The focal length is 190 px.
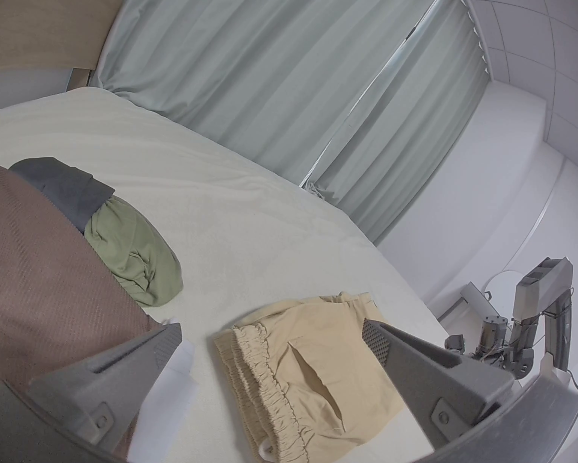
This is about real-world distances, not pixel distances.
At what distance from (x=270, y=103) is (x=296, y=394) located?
1197 mm

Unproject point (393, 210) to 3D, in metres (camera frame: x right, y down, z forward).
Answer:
(1.118, -0.218, 1.967)

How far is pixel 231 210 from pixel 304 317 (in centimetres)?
29.5

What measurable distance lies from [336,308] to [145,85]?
1.175 metres

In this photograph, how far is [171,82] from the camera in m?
0.691

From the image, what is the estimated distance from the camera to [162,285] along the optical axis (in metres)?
0.170

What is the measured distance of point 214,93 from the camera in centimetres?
84.5

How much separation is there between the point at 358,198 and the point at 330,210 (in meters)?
0.533

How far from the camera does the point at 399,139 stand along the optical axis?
1437 millimetres

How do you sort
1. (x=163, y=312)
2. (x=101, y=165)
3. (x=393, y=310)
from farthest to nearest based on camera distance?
(x=393, y=310) > (x=101, y=165) > (x=163, y=312)

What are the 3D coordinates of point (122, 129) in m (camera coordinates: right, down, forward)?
(-0.469, -0.295, 0.393)

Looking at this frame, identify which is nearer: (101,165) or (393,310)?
(101,165)

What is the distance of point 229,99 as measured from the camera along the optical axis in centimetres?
87.5

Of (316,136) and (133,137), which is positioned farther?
(316,136)

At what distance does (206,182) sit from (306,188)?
3.459 feet

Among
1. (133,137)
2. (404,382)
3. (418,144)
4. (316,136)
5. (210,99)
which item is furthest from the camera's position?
(418,144)

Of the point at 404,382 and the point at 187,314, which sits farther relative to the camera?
the point at 187,314

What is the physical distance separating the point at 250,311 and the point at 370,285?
50.2 cm

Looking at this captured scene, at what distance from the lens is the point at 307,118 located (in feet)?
3.603

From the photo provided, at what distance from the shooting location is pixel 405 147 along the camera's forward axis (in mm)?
1544

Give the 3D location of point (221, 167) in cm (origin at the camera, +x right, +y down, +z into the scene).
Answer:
(-24.1, -23.1, 65.4)

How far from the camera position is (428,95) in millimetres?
1225

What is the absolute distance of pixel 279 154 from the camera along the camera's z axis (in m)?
1.205
